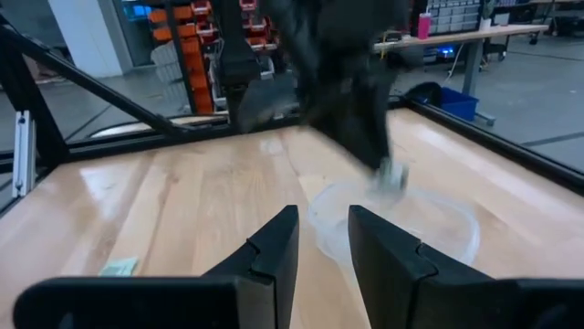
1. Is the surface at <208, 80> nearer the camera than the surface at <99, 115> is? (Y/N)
Y
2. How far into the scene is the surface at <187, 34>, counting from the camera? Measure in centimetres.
219
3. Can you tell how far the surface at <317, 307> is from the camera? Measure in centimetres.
25
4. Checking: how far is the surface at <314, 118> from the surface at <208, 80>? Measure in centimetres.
232
